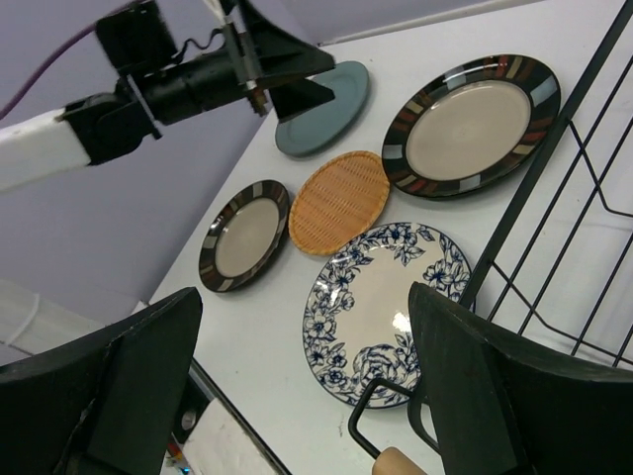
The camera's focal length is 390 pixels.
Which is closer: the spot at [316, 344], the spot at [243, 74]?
the spot at [243, 74]
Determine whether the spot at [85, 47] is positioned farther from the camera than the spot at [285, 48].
yes
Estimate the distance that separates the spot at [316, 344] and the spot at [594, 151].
0.363 meters
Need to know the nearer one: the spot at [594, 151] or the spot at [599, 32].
the spot at [594, 151]
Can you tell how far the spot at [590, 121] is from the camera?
0.406 meters
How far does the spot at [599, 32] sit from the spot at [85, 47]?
0.788 meters
